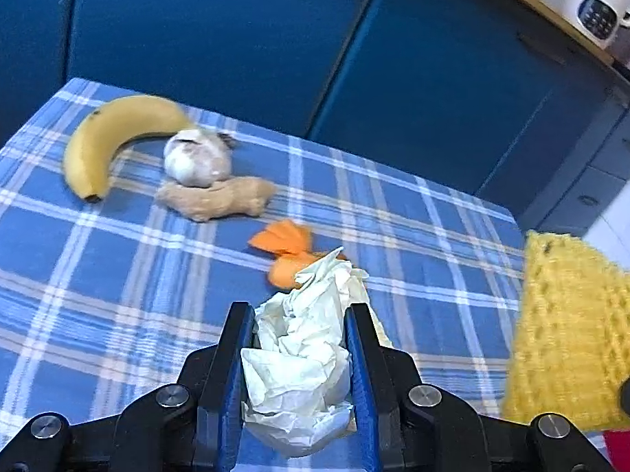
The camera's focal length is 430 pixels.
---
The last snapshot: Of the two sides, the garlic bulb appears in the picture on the left.
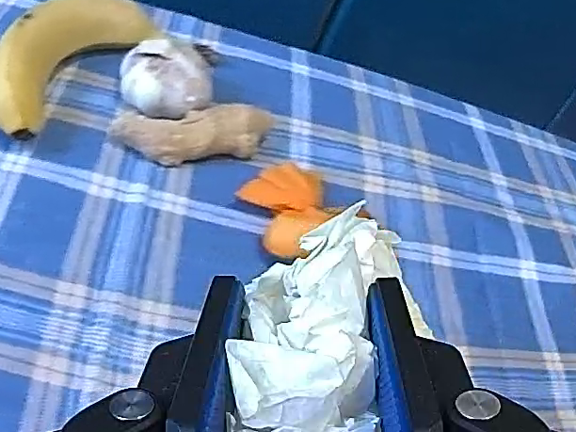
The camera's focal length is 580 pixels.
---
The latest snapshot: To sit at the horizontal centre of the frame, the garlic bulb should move right.
